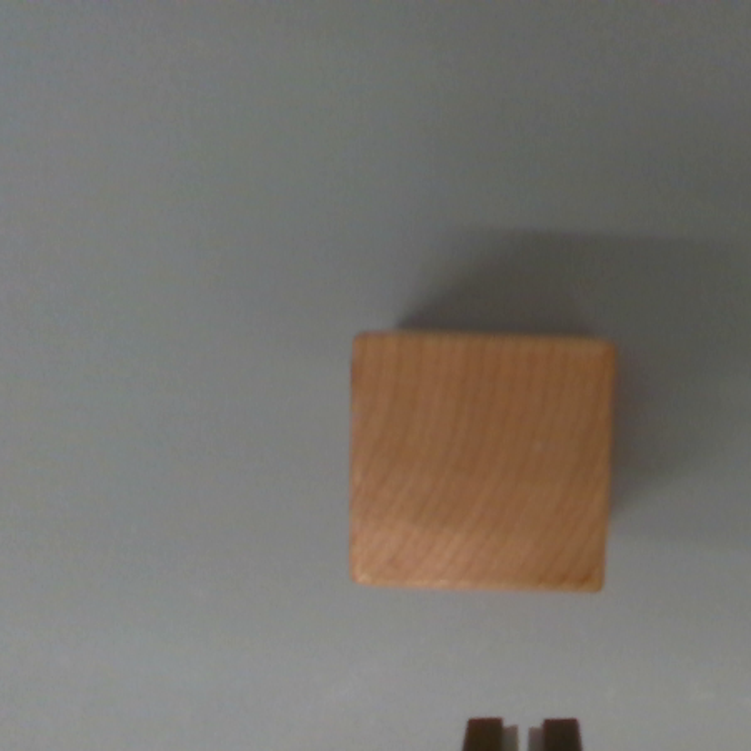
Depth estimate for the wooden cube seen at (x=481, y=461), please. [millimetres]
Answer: 170
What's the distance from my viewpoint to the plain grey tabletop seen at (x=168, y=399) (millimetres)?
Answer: 212
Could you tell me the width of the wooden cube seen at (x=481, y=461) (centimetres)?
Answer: 4.4
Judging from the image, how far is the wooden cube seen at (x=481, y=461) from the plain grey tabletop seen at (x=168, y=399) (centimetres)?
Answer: 8.0
